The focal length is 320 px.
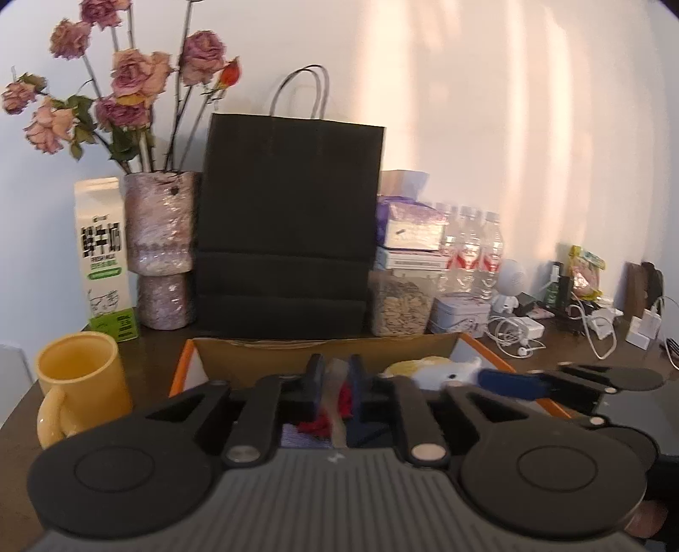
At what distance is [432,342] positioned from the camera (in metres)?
0.380

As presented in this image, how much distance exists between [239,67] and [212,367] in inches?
12.85

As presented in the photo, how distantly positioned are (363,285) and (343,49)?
0.433m

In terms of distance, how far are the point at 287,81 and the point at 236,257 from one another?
0.310 meters

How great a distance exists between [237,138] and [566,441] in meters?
0.459

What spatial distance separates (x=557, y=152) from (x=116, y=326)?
1.009 m

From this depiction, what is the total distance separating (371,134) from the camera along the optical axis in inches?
16.30

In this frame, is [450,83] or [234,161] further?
[450,83]

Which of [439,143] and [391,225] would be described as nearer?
[391,225]

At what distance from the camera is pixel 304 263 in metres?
0.460

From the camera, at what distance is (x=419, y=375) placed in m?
0.283

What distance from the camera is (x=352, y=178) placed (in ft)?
1.414

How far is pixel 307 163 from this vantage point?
0.420m

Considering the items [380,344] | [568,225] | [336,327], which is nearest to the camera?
[380,344]

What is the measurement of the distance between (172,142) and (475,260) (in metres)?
0.574

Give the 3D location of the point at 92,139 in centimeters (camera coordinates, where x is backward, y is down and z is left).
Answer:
(-30.4, -19.8, 33.6)

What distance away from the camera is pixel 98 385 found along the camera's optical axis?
20.9cm

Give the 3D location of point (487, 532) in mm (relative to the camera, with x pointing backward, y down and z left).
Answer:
(-35, 40, -24)

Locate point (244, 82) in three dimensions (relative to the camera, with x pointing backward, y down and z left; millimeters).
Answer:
(-452, -349, 161)

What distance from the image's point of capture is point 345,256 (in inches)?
18.26

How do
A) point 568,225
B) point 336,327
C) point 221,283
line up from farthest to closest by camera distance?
point 568,225 → point 336,327 → point 221,283

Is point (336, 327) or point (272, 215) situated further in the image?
point (336, 327)

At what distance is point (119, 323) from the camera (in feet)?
1.247
